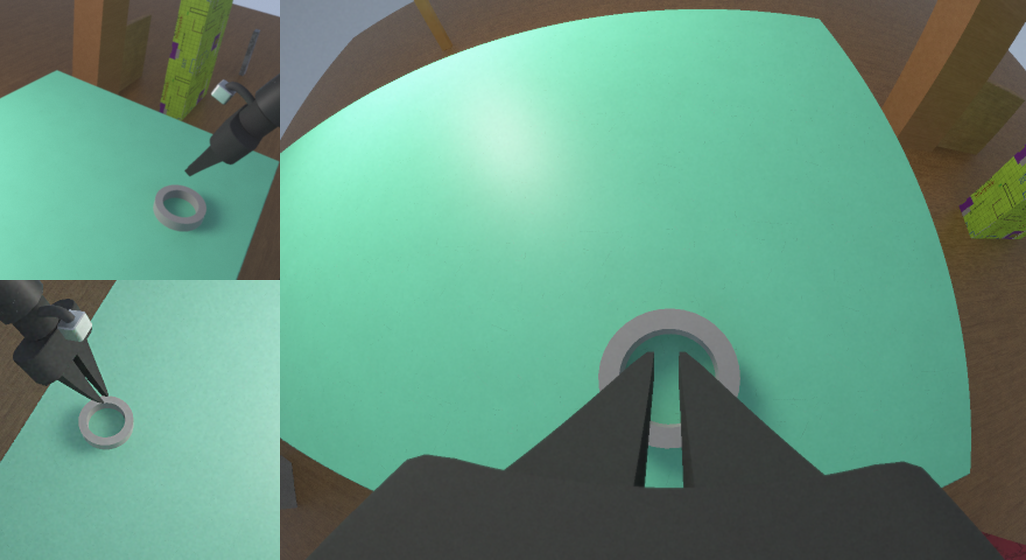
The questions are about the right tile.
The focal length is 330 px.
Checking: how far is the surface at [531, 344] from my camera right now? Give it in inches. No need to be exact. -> Approx. 11 inches
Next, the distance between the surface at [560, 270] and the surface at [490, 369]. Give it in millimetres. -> Approx. 116 millimetres
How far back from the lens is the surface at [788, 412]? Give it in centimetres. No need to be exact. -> Approx. 25 centimetres
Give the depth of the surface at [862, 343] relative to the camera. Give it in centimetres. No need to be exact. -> Approx. 26 centimetres
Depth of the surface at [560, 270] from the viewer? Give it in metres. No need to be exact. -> Approx. 0.30 metres
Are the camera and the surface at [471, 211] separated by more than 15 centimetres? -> Yes
